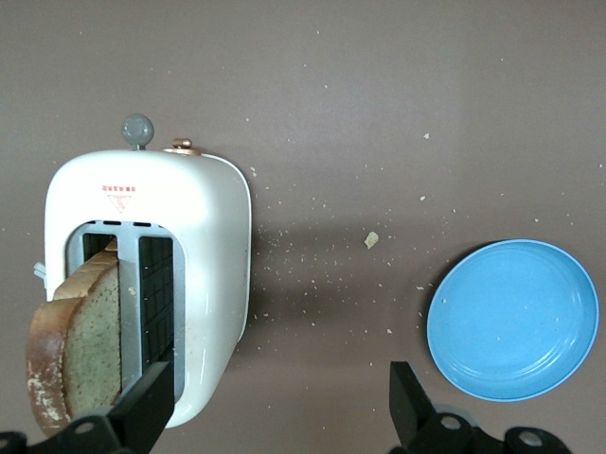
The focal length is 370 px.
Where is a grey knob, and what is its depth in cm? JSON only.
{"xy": [137, 129], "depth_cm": 26.9}
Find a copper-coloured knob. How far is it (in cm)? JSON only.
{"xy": [182, 144], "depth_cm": 36.0}
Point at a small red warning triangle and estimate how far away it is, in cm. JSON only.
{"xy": [119, 199], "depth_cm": 25.7}
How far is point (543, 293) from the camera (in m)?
0.432
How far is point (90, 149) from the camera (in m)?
0.410
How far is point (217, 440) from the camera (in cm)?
47.1
